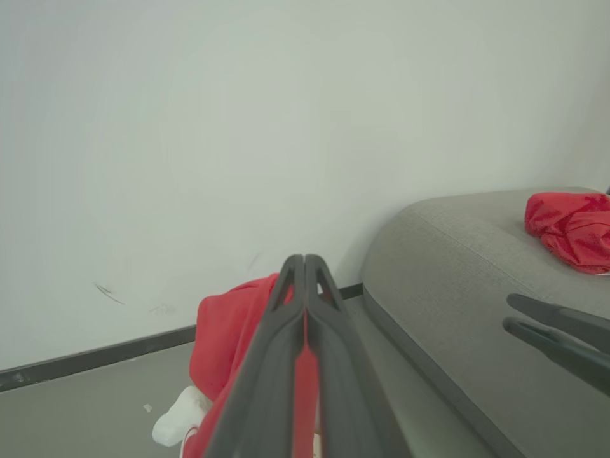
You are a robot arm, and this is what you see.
Is the point at column 45, row 315 or is the point at column 189, row 308 the farther one from the camera? Answer in a sentence.
Answer:
The point at column 189, row 308 sits farther back.
How far off is the point at column 67, row 196 from whoever took this picture? In centimetres, please. Tell me briefly.
Answer:
38.8 cm or so.
How much deeper does the point at column 553, row 134 sit in the image than the point at column 64, row 176? In centimetres, please. Answer in a sentence.
Answer:
The point at column 553, row 134 sits 52.7 cm further back.
How far away from the viewer does the point at column 159, row 115 sit? In centimetres, please. Tell me briefly.
Answer:
About 38.5 cm.
Please tell me the depth of the point at column 46, row 63 as seen from the camera. In centimetres, please. Tell me briefly.
Answer:
30.5 cm.
Please give distance of the point at column 553, row 134 from the point at column 64, row 176. In centimetres, please. Tell me briefly.
Answer:
Best guess: 118.8 cm.
